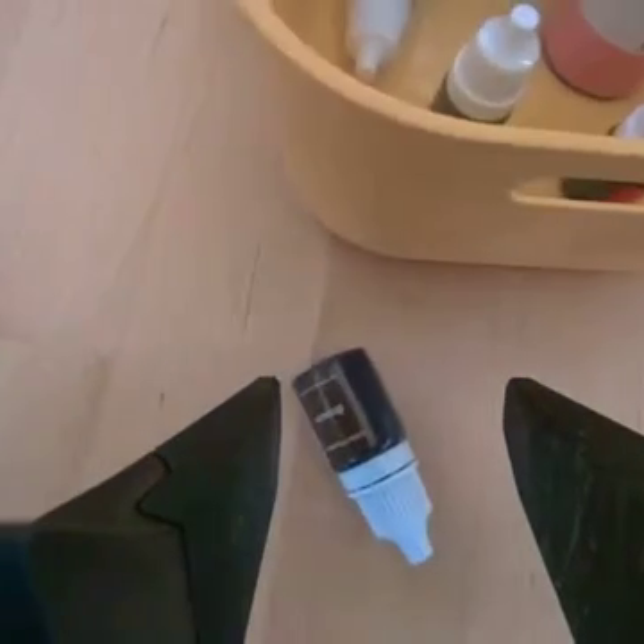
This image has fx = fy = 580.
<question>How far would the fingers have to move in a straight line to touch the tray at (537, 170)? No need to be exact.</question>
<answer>around 5 centimetres</answer>
